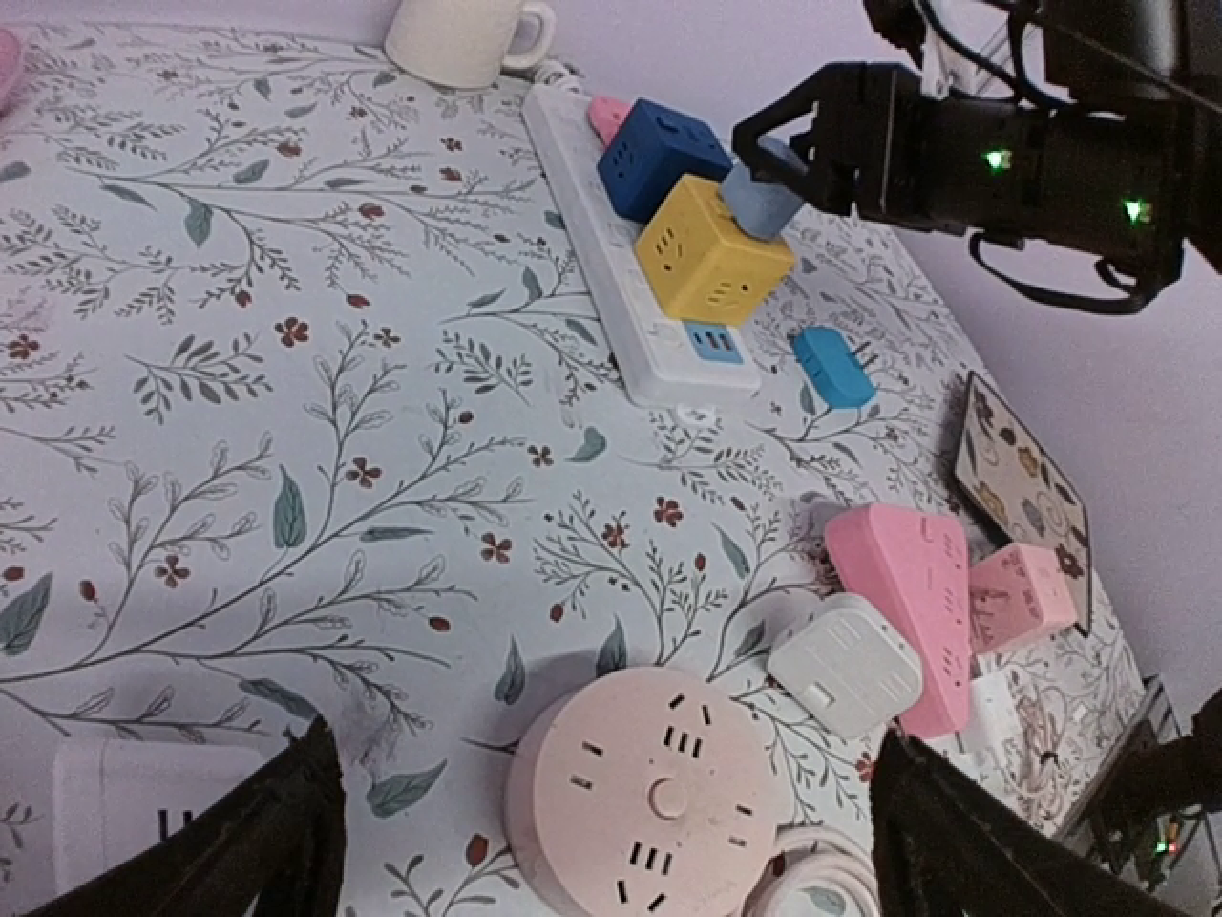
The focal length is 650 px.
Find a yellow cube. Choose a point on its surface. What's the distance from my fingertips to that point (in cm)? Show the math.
Where the fingertips would meet: at (607, 779), depth ~ 9.4 cm
Yellow cube: at (707, 268), depth ~ 32.5 cm
Ahead = object depth - fingertip depth = 32.5 - 9.4 = 23.1 cm
Right of the fingertips ~ 5.2 cm
Down from the fingertips ~ -14.5 cm
Total distance = sqrt(ahead**2 + right**2 + down**2) = sqrt(23.1**2 + 5.2**2 + (-14.5)**2) = 27.8 cm
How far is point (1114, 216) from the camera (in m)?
0.172
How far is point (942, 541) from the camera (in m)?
0.356
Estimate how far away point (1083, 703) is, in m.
0.411
